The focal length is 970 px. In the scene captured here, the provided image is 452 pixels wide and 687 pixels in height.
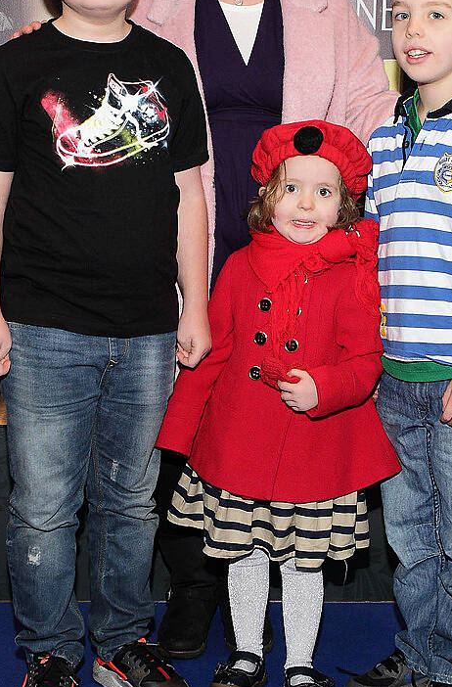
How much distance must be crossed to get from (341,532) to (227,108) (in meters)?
0.93

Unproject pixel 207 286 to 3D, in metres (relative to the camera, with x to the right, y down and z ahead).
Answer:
(-0.04, -0.12, 2.02)

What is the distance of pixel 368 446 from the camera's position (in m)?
1.87

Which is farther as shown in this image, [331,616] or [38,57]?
[331,616]

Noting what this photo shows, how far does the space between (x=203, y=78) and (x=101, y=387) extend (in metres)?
0.70

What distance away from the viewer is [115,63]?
1.77m

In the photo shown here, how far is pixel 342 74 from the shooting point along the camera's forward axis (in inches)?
86.3

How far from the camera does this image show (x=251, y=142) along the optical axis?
2079mm

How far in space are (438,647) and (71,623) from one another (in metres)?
0.72

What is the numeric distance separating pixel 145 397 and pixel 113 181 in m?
0.42

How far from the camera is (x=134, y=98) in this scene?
5.82ft

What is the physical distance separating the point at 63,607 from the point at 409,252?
0.94m

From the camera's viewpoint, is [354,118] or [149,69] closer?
[149,69]

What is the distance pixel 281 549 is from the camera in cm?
187

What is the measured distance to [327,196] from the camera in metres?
1.83

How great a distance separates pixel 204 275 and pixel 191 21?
589 mm

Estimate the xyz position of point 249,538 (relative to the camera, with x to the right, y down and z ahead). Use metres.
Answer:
(0.05, 0.37, 1.87)

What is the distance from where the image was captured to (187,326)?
1.92 m

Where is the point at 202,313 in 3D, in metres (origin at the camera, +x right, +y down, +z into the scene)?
(-0.05, -0.06, 1.92)

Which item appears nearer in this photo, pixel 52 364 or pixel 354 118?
pixel 52 364

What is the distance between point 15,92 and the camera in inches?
67.9
